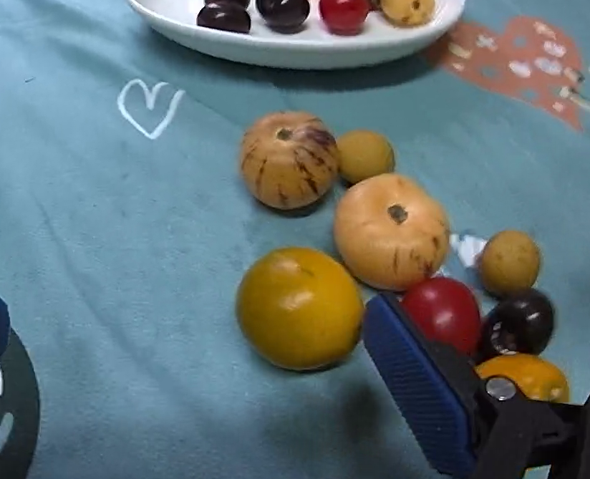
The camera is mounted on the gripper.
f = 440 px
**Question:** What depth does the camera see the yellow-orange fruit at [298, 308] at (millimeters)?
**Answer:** roughly 129 mm

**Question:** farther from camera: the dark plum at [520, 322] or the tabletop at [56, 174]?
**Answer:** the tabletop

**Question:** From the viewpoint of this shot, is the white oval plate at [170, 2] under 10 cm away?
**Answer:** no

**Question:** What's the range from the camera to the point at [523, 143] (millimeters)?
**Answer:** roughly 222 mm

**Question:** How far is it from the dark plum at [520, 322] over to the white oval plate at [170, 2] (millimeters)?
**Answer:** roughly 303 mm

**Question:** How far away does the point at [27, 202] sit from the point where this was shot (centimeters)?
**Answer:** roughly 17.9 cm

